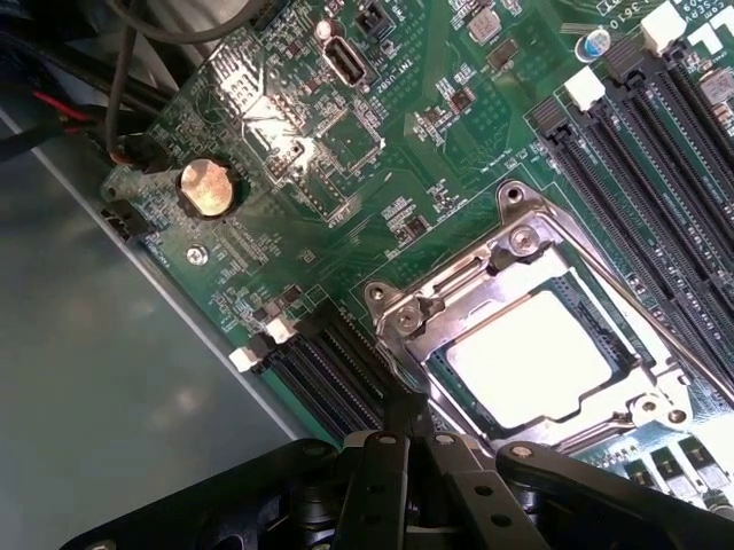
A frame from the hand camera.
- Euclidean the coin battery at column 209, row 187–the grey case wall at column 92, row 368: 7.1 cm
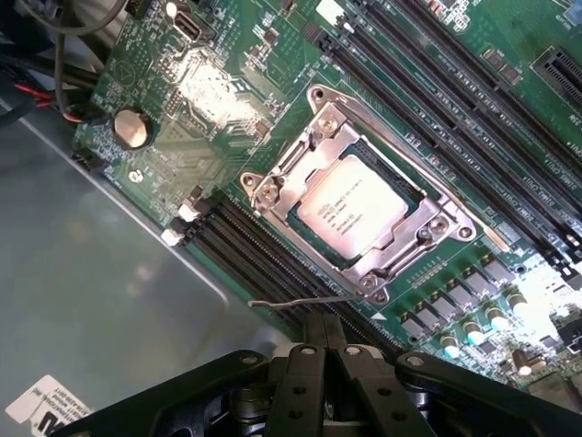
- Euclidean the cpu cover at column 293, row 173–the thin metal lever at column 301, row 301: 7.6 cm
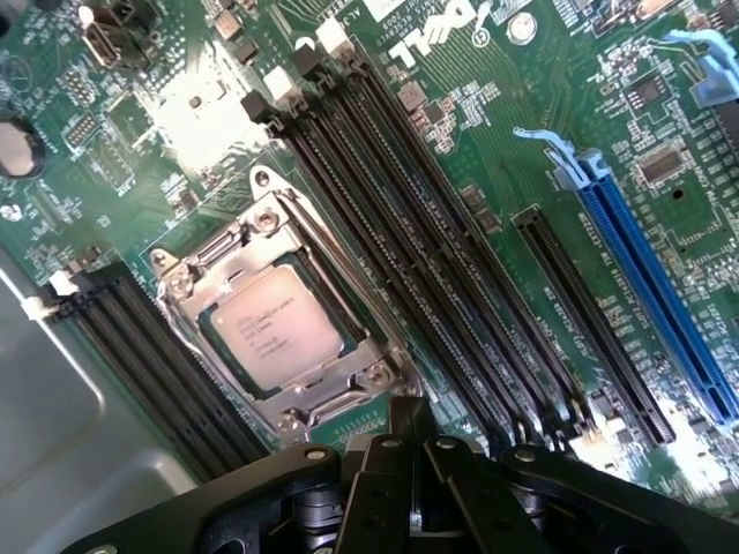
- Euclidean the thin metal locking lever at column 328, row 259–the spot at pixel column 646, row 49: 11.2 cm
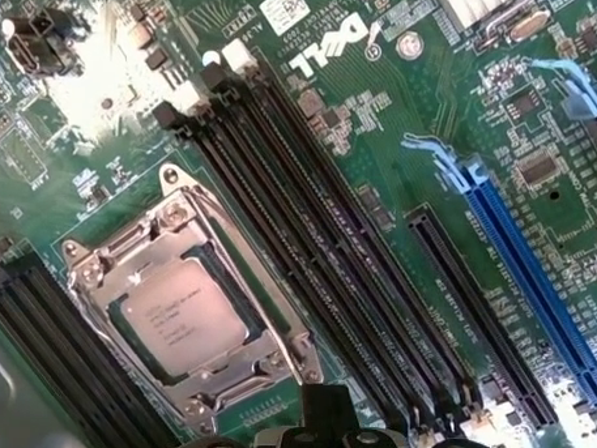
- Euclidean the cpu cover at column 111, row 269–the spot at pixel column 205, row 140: 6.6 cm
